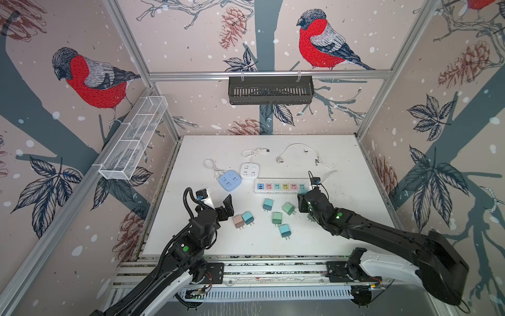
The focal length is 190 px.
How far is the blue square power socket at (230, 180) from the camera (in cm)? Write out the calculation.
True span ≈ 10.4 cm
Edge pixels: (222, 188), (237, 173)
Span in the image = sqrt((237 - 222)^2 + (188 - 173)^2) = 21 px
Distance = focal length * true span / span in the image = 190 * 10.4 / 21 = 94.1 cm
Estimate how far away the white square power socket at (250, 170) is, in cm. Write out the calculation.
True span ≈ 10.4 cm
Edge pixels: (240, 170), (259, 170)
Span in the image = 259 - 240 = 19 px
Distance = focal length * true span / span in the image = 190 * 10.4 / 19 = 104.0 cm
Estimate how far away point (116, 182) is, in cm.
77.1
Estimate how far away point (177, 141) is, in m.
1.27
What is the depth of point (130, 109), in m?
0.86
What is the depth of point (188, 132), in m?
1.26
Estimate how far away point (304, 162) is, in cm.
110.2
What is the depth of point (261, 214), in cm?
90.1
